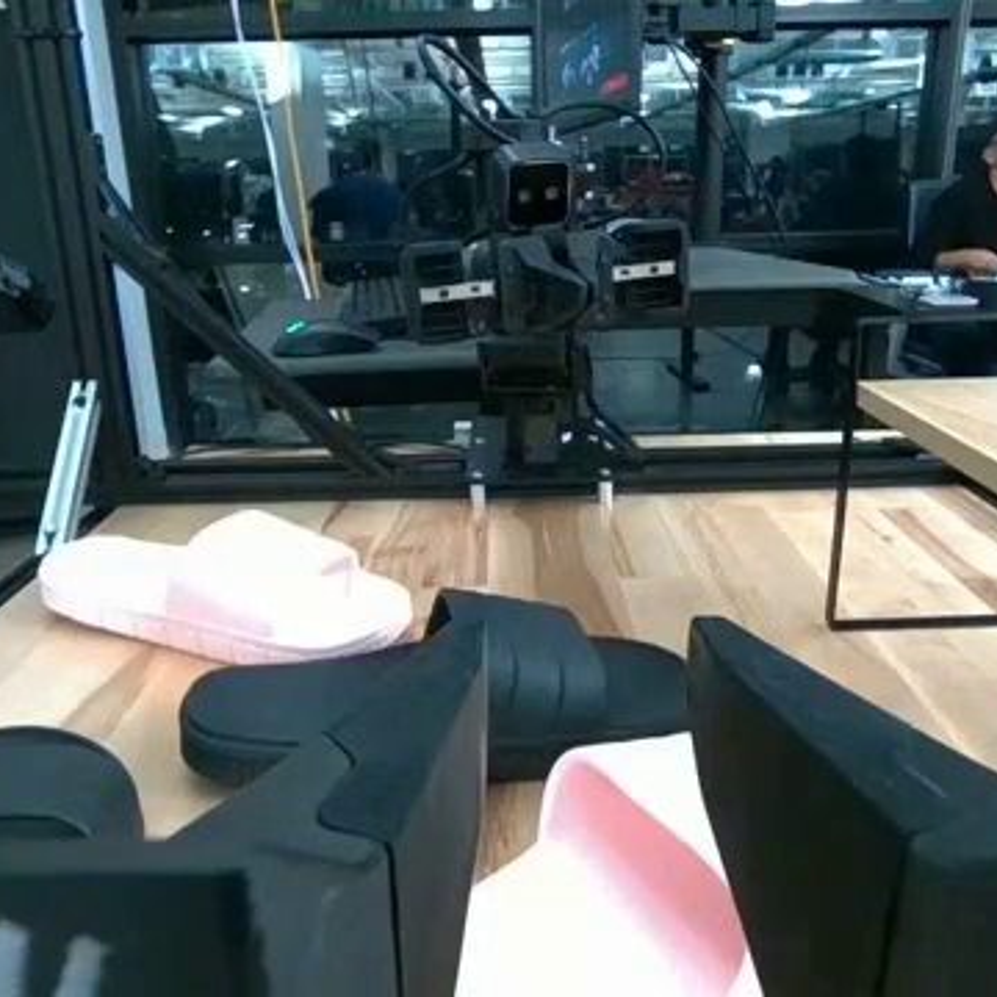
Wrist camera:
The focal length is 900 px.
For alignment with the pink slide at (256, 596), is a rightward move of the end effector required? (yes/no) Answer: No
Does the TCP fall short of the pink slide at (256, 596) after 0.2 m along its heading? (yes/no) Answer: Yes
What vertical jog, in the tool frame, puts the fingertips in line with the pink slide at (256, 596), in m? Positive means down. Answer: 0.163
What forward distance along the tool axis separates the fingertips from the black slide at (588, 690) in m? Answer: 0.243
